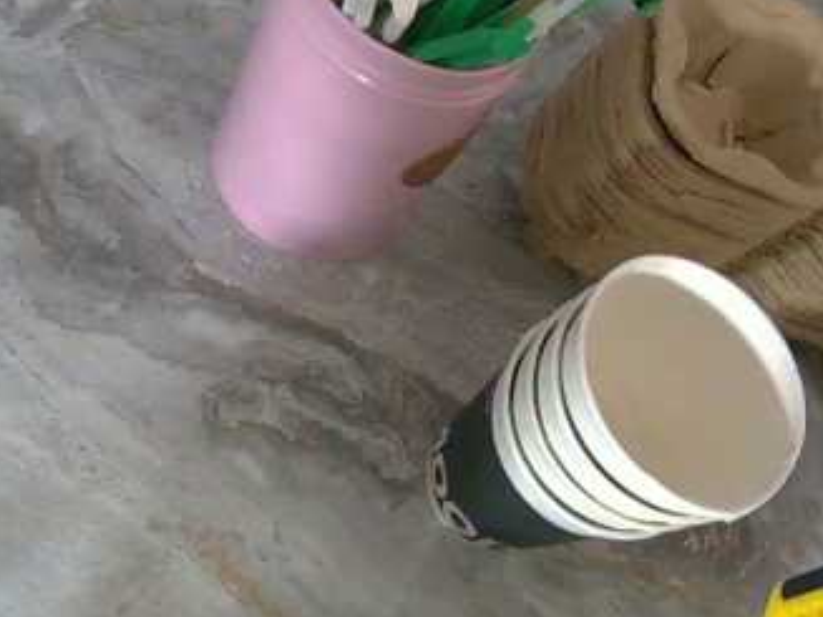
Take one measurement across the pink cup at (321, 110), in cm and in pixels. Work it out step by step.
Physical span ≈ 9.3 cm
Edges: (244, 63), (431, 178)
Span in the image = √((431 − 244)² + (178 − 63)²) = 220 px
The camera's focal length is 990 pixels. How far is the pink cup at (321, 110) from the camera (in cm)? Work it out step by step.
Depth = focal length × physical span / span in the image = 990 × 9.3 / 220 = 41.9 cm
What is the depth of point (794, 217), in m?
0.415
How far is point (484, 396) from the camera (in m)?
0.388
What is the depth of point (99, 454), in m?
0.421
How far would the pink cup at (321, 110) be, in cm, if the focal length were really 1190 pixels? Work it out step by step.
Depth = focal length × physical span / span in the image = 1190 × 9.3 / 220 = 50.3 cm
